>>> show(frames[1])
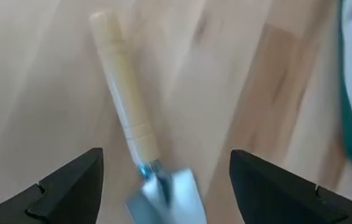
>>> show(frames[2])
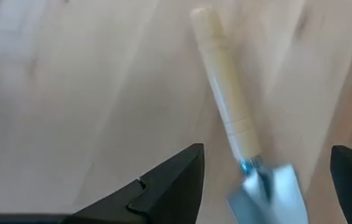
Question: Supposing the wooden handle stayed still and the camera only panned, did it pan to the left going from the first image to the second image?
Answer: yes

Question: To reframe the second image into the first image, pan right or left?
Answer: right

